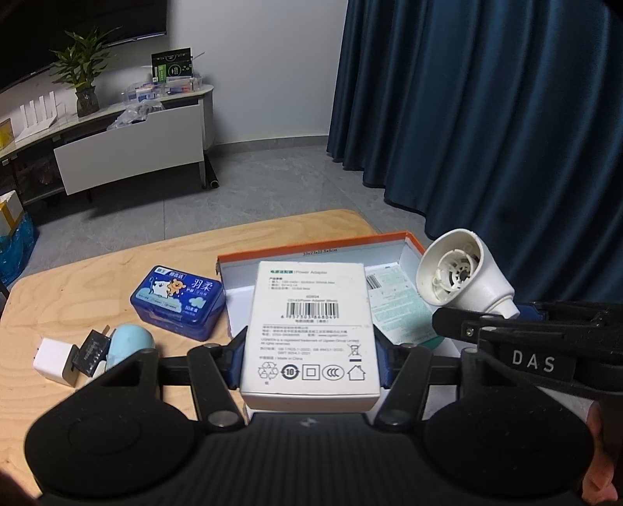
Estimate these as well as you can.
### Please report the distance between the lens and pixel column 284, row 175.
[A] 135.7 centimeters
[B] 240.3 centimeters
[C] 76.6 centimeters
[A] 135.7 centimeters

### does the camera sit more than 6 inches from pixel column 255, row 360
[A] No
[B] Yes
[A] No

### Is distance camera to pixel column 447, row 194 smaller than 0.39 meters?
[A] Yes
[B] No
[B] No

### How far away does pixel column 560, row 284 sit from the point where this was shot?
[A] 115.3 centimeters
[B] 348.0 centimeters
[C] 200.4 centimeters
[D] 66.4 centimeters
[D] 66.4 centimeters

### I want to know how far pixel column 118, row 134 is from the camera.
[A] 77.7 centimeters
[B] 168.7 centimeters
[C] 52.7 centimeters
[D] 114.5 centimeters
[A] 77.7 centimeters

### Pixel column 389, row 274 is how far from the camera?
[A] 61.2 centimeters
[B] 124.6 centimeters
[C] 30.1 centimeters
[C] 30.1 centimeters

